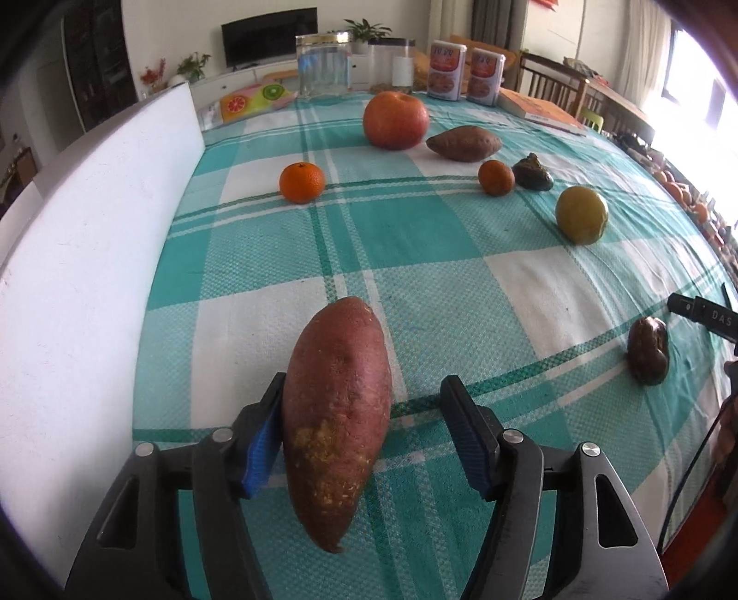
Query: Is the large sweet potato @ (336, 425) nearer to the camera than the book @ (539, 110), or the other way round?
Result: large sweet potato
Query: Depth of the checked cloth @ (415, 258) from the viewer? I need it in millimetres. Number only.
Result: 168
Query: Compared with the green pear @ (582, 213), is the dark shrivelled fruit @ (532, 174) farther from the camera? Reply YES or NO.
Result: YES.
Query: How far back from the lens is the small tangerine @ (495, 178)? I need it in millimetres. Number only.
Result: 197
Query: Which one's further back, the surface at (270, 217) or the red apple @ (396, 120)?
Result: red apple @ (396, 120)
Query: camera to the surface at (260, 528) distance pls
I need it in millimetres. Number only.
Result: 84
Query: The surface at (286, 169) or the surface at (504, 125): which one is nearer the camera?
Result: surface at (286, 169)
